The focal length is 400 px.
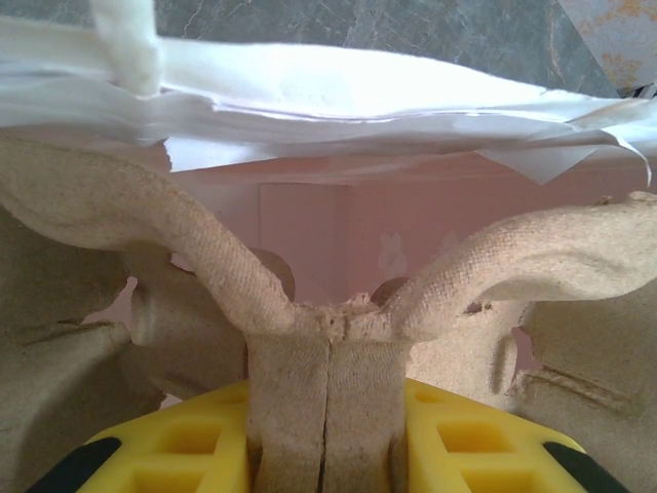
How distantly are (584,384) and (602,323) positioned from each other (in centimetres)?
2.0

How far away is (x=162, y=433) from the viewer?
0.067 m

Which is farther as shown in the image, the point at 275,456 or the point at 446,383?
the point at 446,383

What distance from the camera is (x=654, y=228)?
0.070 meters

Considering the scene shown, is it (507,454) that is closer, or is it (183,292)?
(507,454)

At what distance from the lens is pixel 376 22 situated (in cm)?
36.0

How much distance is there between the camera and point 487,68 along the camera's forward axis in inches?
16.02

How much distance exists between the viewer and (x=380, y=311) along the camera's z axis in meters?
0.062

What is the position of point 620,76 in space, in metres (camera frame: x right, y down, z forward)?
(0.380, -0.219, 0.512)

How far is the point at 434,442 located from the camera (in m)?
0.063

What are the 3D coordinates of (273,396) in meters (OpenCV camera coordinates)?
(-0.008, 0.024, 0.064)

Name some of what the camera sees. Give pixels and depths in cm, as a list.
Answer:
- moulded pulp cup carrier [205,257]: 5.9 cm

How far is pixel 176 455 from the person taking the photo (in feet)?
0.196

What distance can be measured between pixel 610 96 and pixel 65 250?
584mm

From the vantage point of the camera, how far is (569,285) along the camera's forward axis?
7.1cm

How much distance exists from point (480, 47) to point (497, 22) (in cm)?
3.8
